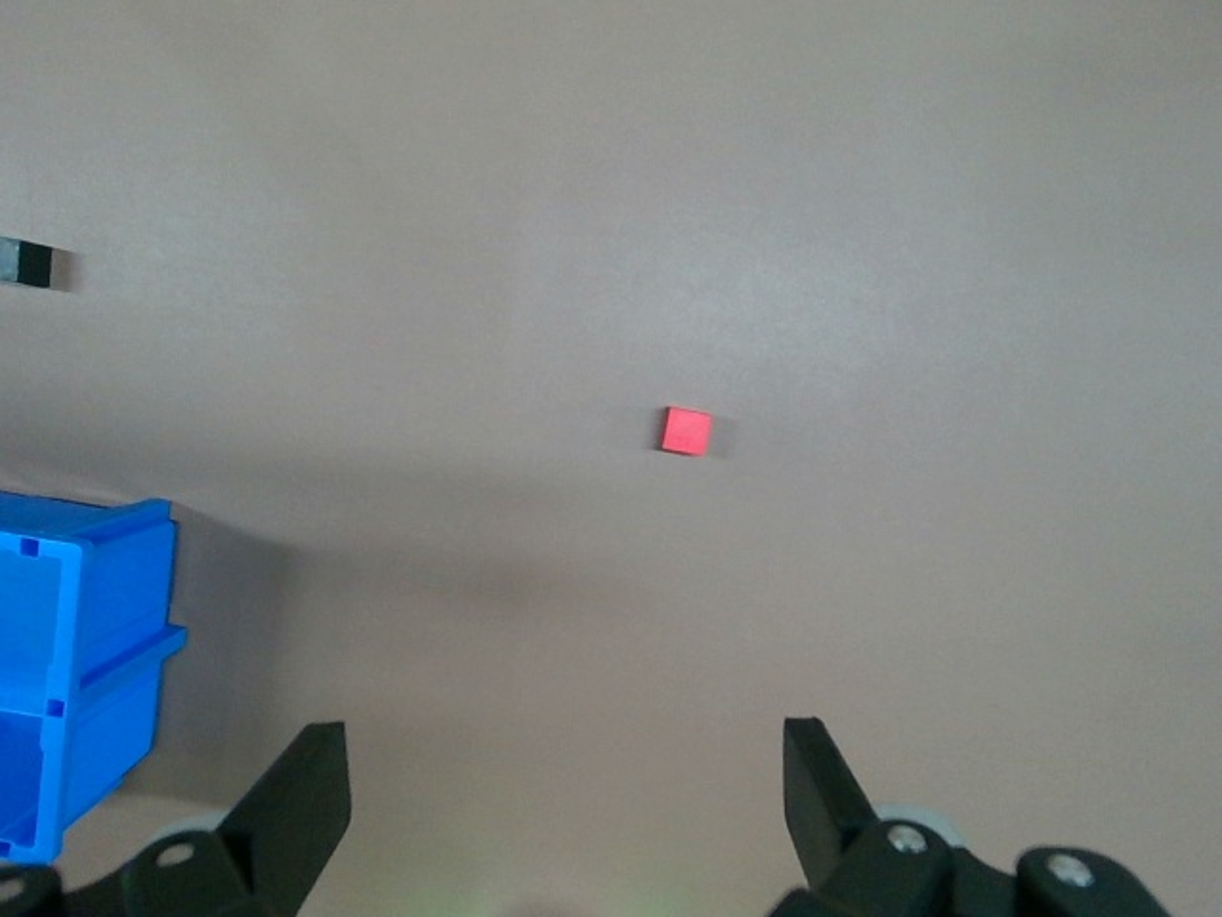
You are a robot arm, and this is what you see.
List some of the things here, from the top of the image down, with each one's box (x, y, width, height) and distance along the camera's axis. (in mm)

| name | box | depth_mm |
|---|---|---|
| black block | [0, 237, 53, 51] | 617 |
| red cube | [661, 407, 51, 50] | 624 |
| blue plastic bin | [0, 493, 185, 371] | 540 |

